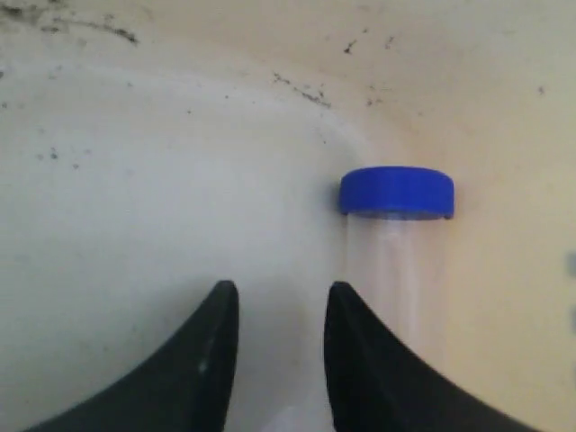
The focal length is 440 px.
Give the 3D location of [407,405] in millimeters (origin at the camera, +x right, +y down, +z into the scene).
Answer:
(18, 31, 66)

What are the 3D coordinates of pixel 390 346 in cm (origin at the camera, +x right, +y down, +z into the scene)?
(2.0, 2.9, 8.6)

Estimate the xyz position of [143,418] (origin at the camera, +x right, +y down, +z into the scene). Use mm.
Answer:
(-19, 30, 60)

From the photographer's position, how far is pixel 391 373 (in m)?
0.076

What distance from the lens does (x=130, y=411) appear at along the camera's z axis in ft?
0.204

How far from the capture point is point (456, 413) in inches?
2.52

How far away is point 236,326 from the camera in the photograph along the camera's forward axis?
107 millimetres

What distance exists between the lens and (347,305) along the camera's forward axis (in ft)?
0.337

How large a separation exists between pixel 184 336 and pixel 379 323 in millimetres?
40

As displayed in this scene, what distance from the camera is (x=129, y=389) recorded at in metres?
0.069

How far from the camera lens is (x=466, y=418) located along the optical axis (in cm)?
6.2

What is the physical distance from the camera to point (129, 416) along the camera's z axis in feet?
0.200

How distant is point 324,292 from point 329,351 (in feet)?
0.072

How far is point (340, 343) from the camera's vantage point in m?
0.099
